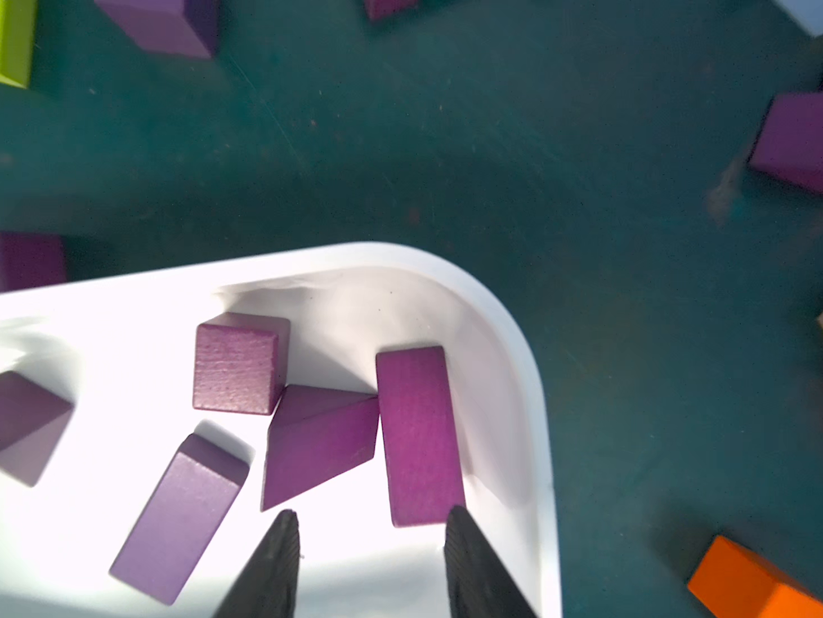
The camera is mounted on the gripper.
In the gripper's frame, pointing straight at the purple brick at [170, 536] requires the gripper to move down.
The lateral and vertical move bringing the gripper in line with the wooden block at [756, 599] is 16.8 centimeters right and 8.6 centimeters down.
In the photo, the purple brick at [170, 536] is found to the left of the gripper.
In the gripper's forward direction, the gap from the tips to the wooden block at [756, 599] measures 3.5 centimeters.
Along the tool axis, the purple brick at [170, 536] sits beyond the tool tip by 3.9 centimeters.
